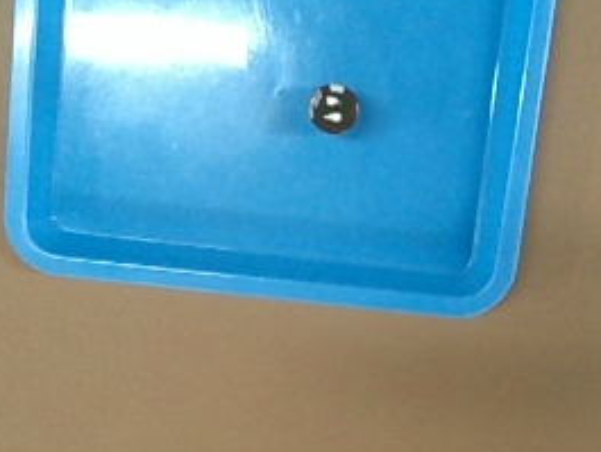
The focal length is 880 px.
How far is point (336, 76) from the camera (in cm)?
58.0
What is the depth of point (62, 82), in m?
0.575
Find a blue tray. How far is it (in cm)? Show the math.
Position in the image: (200, 1)
Opposite edges: (15, 54), (538, 111)
Span in the image = √((538 - 15)² + (111 - 54)²) = 526 px
True span ≈ 33.3 cm
Distance = focal length · true span / span in the image = 880 · 33.3 / 526 = 55.7 cm
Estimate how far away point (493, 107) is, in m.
0.584
